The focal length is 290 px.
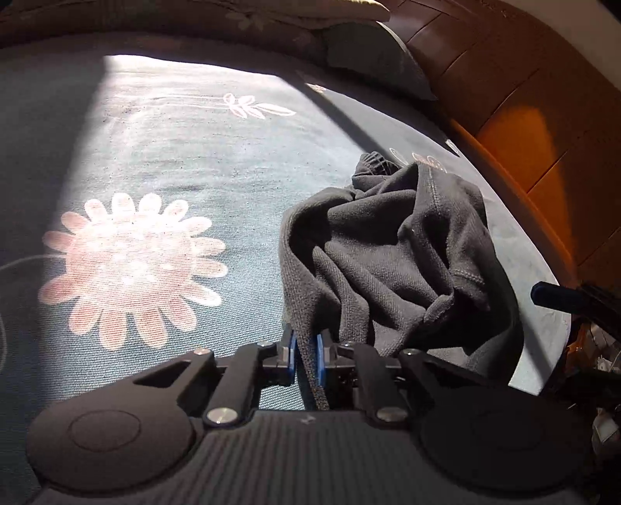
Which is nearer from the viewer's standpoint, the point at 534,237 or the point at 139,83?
the point at 139,83

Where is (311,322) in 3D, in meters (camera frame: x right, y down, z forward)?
(0.002, 0.031, 0.147)

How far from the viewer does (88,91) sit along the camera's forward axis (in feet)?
0.795

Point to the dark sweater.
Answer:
(392,268)

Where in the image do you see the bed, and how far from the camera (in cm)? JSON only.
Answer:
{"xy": [175, 163], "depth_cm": 23.0}

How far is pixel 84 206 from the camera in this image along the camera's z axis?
0.534 feet

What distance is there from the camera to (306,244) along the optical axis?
0.615ft

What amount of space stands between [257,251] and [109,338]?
119mm

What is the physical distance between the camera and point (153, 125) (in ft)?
0.826

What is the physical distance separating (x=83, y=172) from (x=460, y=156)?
2.744ft

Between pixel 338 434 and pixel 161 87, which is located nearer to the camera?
pixel 338 434

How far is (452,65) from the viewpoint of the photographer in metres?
0.690

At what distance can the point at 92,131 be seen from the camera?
0.210 metres

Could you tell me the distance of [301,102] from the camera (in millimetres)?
435

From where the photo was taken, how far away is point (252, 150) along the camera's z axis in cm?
28.9

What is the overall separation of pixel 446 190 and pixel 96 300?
0.230 metres

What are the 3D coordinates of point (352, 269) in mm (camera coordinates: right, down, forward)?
(27, 4, 171)

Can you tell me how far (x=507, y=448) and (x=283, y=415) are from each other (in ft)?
0.173

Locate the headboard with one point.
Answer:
(543, 128)

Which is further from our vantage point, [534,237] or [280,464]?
[534,237]
